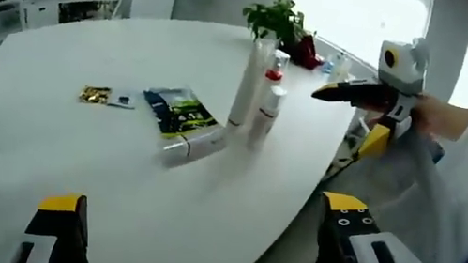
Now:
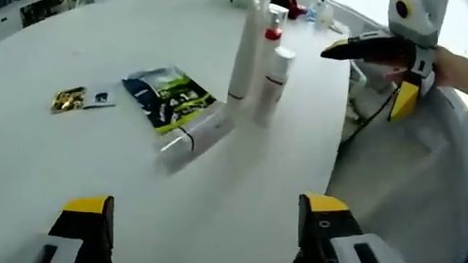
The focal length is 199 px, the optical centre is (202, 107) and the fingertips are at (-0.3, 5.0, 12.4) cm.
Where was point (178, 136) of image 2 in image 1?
[179, 142]
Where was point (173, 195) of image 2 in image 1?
[164, 185]
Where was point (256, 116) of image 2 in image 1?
[247, 142]
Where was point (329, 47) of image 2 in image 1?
[320, 89]
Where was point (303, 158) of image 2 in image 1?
[282, 181]
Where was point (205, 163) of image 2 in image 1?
[197, 168]
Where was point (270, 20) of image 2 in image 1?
[273, 63]
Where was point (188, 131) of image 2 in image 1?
[189, 140]
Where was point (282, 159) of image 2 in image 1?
[264, 178]
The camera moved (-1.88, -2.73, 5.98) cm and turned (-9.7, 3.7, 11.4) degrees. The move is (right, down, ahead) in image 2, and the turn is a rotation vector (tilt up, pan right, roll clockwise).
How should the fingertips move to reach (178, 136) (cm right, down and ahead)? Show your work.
In image 1: (179, 142)
Lens distortion: small
Without the rotation = (179, 142) rotated by (9.7, -3.7, -11.4) degrees = (170, 113)
Disparity in y = 113 - 136 = -23 px
Pixels from centre = 113 - 107 = 6 px
Depth = (focal length * move down - pixels from centre * move ahead) / disparity = (199 * (-2.73) - 6 * 5.98) / (-23) = (-543.27 - 35.88) / (-23) = -579.15 / (-23) = 25.2 cm
Right of the camera = (x - centre x) * depth / focal length = (178 - 202) * 25.2 / 199 = -3.0 cm
Down from the camera = (y - centre y) * depth / focal length = (136 - 107) * 25.2 / 199 = 3.7 cm
Offset = (right, down, depth) - fingertips = (-3.0, 3.7, 25.2) - (-0.3, 5.0, 12.4) = (-2.7, -1.3, 12.8) cm
Between the fingers? no
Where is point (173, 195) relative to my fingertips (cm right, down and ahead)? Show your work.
In image 1: (164, 185)
Lens distortion: small
Without the rotation = (164, 185) rotated by (9.7, -3.7, -11.4) degrees = (165, 156)
Disparity in y = 156 - 195 = -39 px
Pixels from centre = 156 - 107 = 49 px
Depth = (focal length * move down - pixels from centre * move ahead) / disparity = (199 * (-2.73) - 49 * 5.98) / (-39) = (-543.27 - 293.02) / (-39) = -836.29 / (-39) = 21.4 cm
Right of the camera ~ -3.4 cm
Down from the camera ~ 10.3 cm
Offset = (right, down, depth) - fingertips = (-3.4, 10.3, 21.4) - (-0.3, 5.0, 12.4) = (-3.1, 5.3, 9.0) cm
Between the fingers? no
